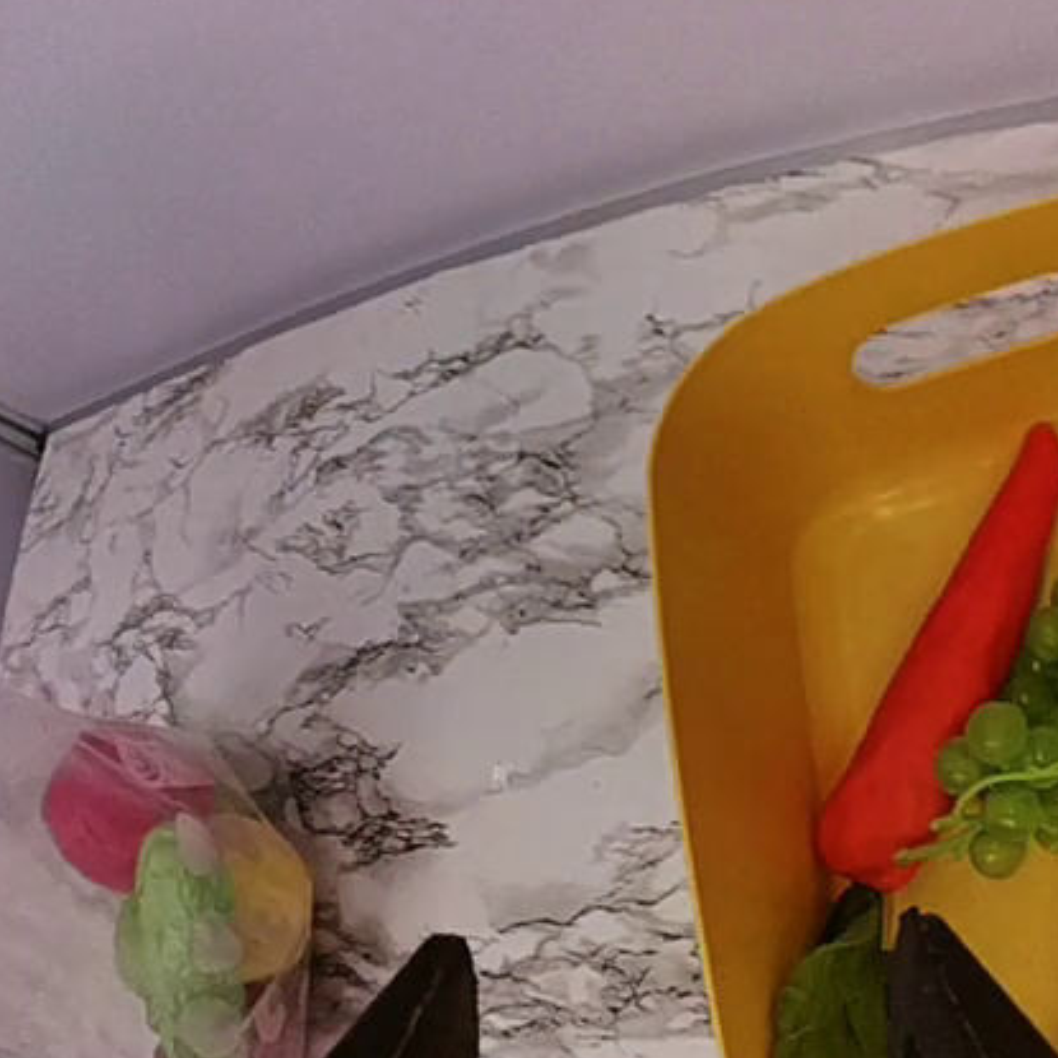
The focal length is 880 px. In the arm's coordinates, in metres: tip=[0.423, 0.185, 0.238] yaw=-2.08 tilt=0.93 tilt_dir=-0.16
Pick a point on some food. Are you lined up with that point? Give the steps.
Food: pixel (883, 804)
Where the gripper would land if it went straight down: (929, 898)
Gap right in the image ≈ -0.007 m
Gap up in the image ≈ 0.033 m
Image right, in the arm's axes = (cos(yaw), sin(yaw)) = (cos(-2.08), sin(-2.08)) = (-0.487, -0.873)
Image up, in the arm's axes = (-sin(yaw), cos(yaw)) = (0.873, -0.487)
Move = gap right * image right + gap up * image up = -0.007 * (-0.487, -0.873) + 0.033 * (0.873, -0.487) = (0.032, -0.010) m
Goal = tip + move = (0.423, 0.185) + (0.032, -0.010) = (0.455, 0.175) m
Distance to move = sqrt(0.032^2 + (-0.010)^2) = 0.034 m
Lined up (within 0.02 m)? 0.034 >= 0.02, so no
